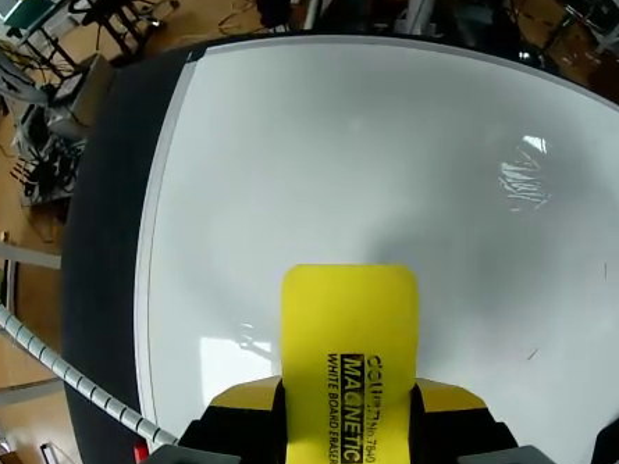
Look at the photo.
**Question:** Based on this photo, what's the distance between the spot at (264,306) and the spot at (399,261)? (Unit: mm) Just the number.
**Answer:** 105

**Question:** Quick check: how far is the spot at (522,117) from the spot at (363,370)? (Unit: mm) Just the number.
**Answer:** 288

**Question:** Work out how far the spot at (278,135) is from the camera's viewpoint. (Unit: mm) Just the number.
**Answer:** 241

**Question:** Compare the spot at (264,306) with the spot at (363,370): which one is closer to the camera?
**Answer:** spot at (363,370)

